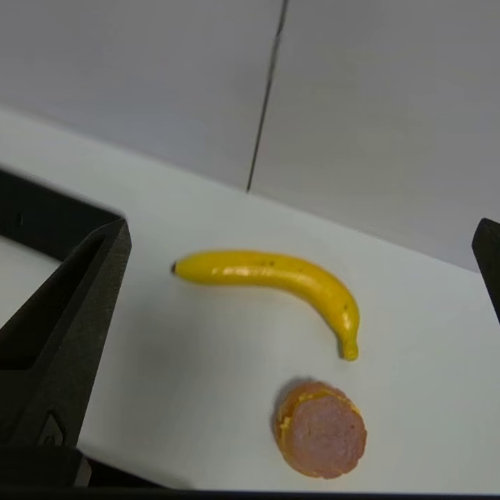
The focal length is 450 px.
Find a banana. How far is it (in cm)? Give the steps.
Pixel: (246, 268)
Endpoints: (208, 251), (358, 325)
Size in pixels = √((358 - 208)² + (325 - 251)²) = 167 px
Actual size ≈ 16.7 cm
Distance = focal length × actual size / size in pixels = 450 × 16.7 / 167 = 45.0 cm
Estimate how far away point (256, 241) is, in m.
0.52
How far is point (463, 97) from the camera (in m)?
0.36
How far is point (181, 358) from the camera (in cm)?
42.8
